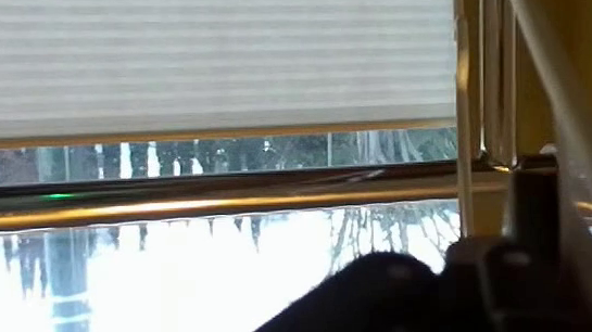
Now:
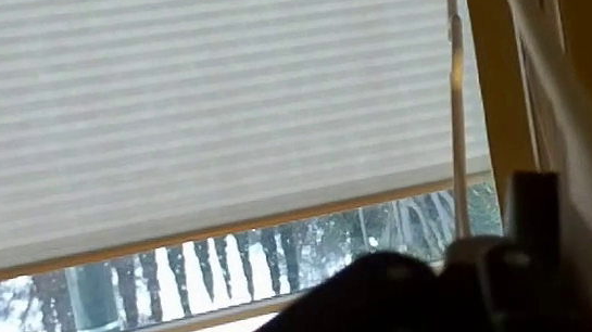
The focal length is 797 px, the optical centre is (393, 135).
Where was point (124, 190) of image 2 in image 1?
[122, 84]
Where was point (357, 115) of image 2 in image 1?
[343, 48]
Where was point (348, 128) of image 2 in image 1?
[333, 59]
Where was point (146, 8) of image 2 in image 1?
out of view
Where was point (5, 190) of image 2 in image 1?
[14, 67]
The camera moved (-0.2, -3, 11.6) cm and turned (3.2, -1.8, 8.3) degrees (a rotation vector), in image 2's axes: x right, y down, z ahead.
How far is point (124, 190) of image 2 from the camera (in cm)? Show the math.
Match in image 1: (122, 84)
Lens distortion: small
With the camera's turn undone = (122, 84) rotated by (-3.2, 1.8, -8.3) degrees = (148, 166)
Parallax in x = 148 - 124 = 24 px
Pixels from centre = 148 - 393 = -245 px
Depth = (focal length × move right - pixels from centre × move ahead) / parallax = (797 × (-0.2) - (-245) × 11.6) / 24 = (-159.4 - (-2842)) / 24 = 2682.6 / 24 = 111.8 cm
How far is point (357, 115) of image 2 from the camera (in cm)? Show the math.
Match in image 1: (343, 48)
Lens distortion: small
With the camera's turn undone = (343, 48) rotated by (-3.2, 1.8, -8.3) degrees = (359, 99)
Parallax in y = 99 - 115 = -16 px
Pixels from centre = 99 - 135 = -36 px
Depth = (focal length × move down - pixels from centre × move ahead) / parallax = (797 × (-3) - (-36) × 11.6) / (-16) = (-2391 - (-417.6)) / (-16) = -1973.4 / (-16) = 123.3 cm
